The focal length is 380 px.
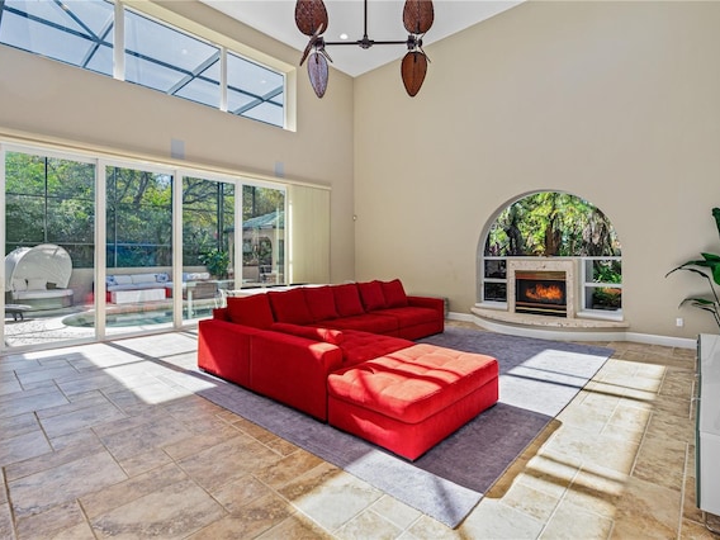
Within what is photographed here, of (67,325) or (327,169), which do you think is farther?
(327,169)

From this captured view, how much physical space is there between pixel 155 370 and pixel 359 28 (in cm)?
611

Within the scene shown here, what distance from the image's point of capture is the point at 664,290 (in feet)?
16.3

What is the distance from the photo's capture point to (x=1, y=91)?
4.58 meters

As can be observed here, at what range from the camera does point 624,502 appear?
187cm

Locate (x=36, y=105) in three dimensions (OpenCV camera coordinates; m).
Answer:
(-3.90, -1.98, 4.79)

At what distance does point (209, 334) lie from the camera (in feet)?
12.8

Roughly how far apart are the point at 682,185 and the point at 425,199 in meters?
3.93

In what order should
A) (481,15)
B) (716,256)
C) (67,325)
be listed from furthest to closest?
(481,15), (67,325), (716,256)

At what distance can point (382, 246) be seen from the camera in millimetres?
8230

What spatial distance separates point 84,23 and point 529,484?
23.5 ft

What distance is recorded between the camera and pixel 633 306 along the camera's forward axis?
5217mm

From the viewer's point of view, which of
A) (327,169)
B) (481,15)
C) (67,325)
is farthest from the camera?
(327,169)

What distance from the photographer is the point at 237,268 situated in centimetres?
681

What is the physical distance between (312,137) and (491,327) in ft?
16.6

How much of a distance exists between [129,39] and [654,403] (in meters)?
7.64

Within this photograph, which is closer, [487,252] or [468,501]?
[468,501]

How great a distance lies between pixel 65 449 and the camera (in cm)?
251

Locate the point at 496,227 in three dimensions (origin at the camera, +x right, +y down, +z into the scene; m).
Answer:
(2.47, -0.77, 6.87)

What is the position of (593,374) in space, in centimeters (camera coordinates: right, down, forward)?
(236, 105, 379)

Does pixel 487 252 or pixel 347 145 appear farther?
pixel 347 145

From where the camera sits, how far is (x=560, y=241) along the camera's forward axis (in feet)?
20.3

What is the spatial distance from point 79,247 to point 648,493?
20.8 ft
